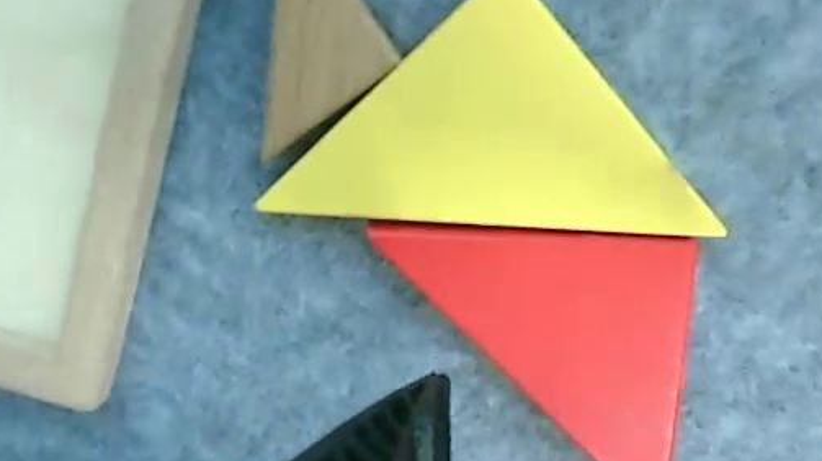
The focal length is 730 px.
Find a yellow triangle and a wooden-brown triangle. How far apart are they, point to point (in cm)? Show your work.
Yellow triangle: pixel (497, 128), depth ≈ 14.4 cm
Wooden-brown triangle: pixel (330, 46), depth ≈ 13.8 cm
Gap in the image plane ≈ 3.4 cm
Depth gap = 14.4 - 13.8 = 0.6 cm
Straight-line distance = sqrt(gap in the image plane^2 + depth gap^2) = sqrt(3.4^2 + 0.6^2) = 3.5 cm
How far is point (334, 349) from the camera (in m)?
0.164
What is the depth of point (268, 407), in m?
0.167
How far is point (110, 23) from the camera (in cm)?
14.2
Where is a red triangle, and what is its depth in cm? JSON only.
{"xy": [580, 316], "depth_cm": 15.6}
